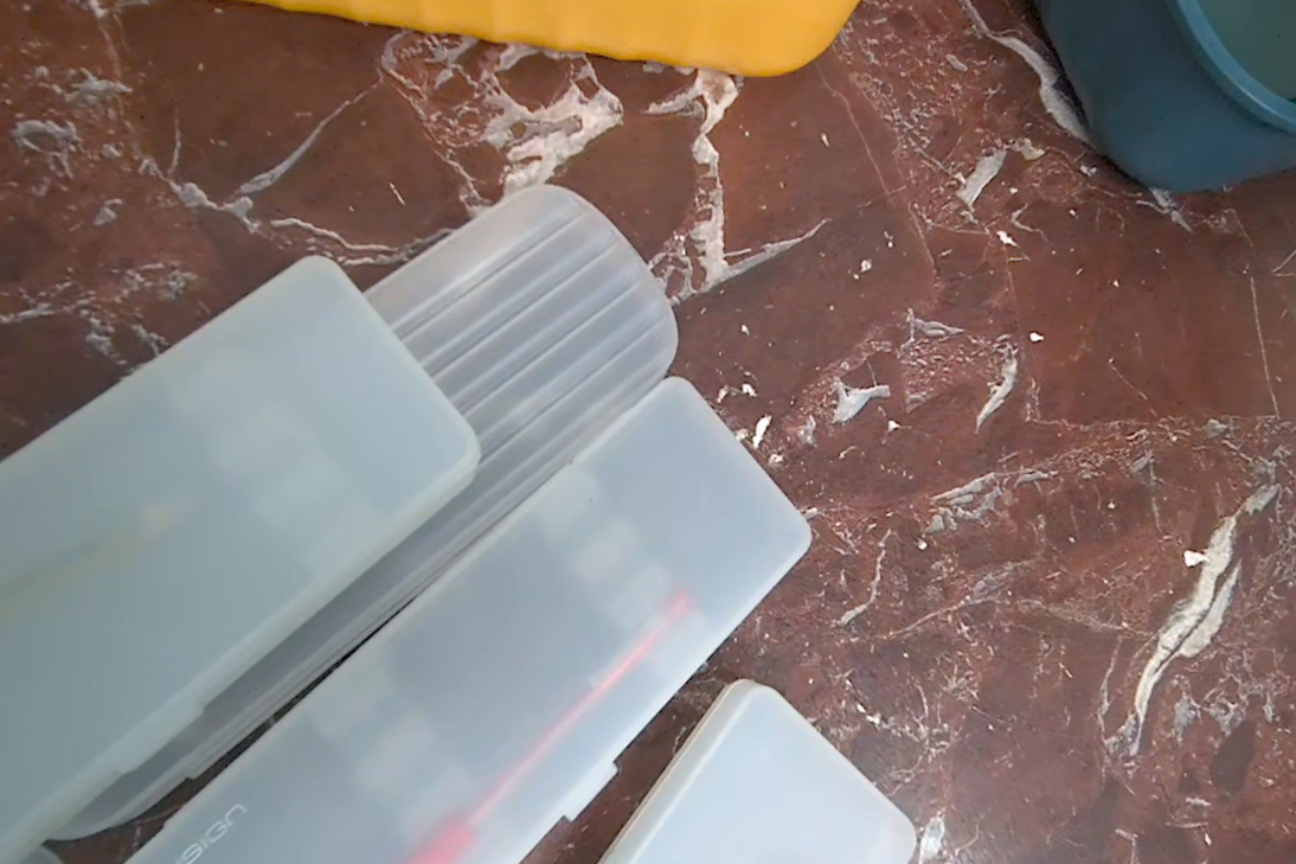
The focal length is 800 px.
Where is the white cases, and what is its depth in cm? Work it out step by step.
Position in the image: (499, 691)
Endpoints: (376, 634), (558, 820)
Apparent span = sqrt((558 - 376)**2 + (820 - 634)**2) = 260 px
Real span ~ 7.0 cm
Depth = focal length * real span / apparent span = 800 * 7.0 / 260 = 21.5 cm
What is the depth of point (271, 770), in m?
0.202
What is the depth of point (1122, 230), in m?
0.341
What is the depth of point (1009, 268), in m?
0.323
